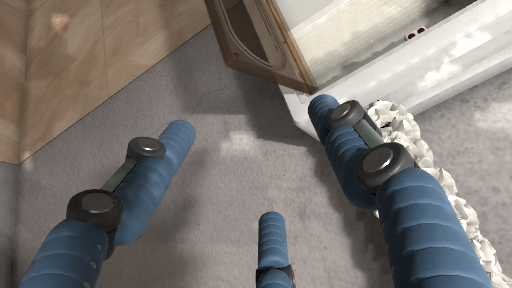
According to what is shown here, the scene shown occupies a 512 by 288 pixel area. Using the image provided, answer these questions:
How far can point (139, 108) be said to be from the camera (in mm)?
686

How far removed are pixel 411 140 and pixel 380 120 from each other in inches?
1.63

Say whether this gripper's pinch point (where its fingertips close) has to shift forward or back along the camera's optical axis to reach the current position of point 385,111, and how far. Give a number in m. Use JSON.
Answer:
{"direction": "forward", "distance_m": 0.168}

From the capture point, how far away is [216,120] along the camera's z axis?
0.571 meters

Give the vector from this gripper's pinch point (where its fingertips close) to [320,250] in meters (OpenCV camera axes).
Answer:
(0.081, 0.124, 0.249)

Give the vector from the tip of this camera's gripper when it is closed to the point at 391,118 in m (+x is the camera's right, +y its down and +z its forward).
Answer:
(0.138, -0.039, 0.168)

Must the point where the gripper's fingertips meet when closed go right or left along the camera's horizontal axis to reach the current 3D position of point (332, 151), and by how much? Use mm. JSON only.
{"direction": "right", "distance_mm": 25}

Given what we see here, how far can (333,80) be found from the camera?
0.475m

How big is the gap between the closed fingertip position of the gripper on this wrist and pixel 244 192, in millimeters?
337

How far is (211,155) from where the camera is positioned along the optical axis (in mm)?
552

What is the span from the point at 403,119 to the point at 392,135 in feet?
0.088

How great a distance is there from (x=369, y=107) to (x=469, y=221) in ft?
0.469

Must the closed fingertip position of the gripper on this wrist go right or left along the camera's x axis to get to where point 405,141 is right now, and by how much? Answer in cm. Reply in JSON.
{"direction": "right", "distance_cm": 14.7}

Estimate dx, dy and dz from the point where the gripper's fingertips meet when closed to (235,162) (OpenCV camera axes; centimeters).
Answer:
(-3.4, 1.7, 35.6)

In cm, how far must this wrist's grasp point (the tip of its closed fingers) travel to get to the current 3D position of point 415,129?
24.5

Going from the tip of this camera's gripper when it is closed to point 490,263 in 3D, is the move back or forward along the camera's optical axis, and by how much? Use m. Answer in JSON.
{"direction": "forward", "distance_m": 0.099}

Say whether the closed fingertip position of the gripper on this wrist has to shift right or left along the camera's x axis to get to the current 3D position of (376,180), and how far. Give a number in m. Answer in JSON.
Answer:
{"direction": "right", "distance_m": 0.029}

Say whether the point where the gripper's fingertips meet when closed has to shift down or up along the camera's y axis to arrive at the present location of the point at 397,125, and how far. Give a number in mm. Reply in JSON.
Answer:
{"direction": "up", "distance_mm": 31}

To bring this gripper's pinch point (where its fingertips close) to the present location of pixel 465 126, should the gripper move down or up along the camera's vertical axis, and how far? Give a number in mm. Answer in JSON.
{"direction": "up", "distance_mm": 33}

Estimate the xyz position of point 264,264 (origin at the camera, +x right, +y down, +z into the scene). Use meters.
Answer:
(0.004, 0.059, 0.160)
